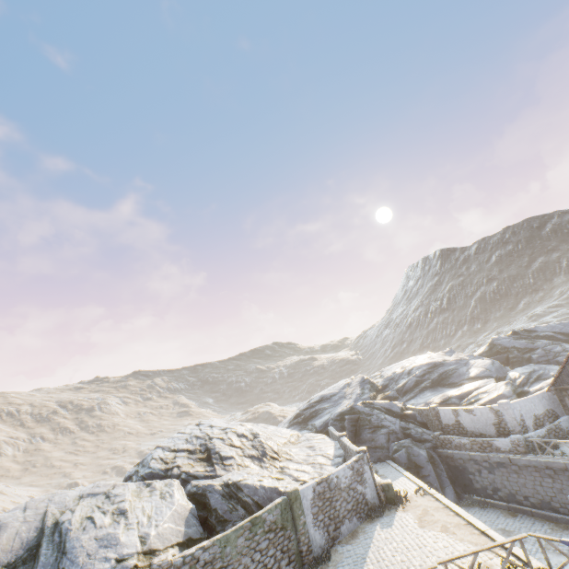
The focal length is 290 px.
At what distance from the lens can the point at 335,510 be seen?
51.8 ft

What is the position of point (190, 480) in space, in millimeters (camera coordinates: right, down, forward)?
(-6058, 12674, 18786)

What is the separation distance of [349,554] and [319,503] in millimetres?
2385

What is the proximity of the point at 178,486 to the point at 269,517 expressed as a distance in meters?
5.92

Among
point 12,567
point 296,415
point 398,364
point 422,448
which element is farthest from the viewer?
point 398,364

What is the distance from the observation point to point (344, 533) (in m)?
15.6

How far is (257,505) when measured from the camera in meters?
15.7

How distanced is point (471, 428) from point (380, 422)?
23.6ft

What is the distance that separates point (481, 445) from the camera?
2175 cm

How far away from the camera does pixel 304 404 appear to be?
140 ft

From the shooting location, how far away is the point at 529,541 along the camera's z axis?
16489 mm

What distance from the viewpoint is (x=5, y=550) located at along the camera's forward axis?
1220 cm

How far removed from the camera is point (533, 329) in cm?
3951

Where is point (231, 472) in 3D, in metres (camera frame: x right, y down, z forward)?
(-3.33, 11.95, 18.40)

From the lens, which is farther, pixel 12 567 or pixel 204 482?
pixel 204 482

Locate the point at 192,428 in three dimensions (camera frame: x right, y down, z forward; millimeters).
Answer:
(-8383, 13352, 26827)

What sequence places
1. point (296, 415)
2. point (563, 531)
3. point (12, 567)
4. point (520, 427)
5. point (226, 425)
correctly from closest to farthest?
1. point (12, 567)
2. point (563, 531)
3. point (520, 427)
4. point (226, 425)
5. point (296, 415)

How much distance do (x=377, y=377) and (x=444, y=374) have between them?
9.26 metres

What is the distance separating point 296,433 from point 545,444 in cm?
2076

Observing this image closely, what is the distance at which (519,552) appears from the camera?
1119 cm

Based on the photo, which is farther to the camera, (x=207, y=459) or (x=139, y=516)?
(x=207, y=459)

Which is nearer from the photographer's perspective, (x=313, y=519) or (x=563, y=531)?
(x=313, y=519)

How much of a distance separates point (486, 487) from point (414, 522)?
1018 centimetres
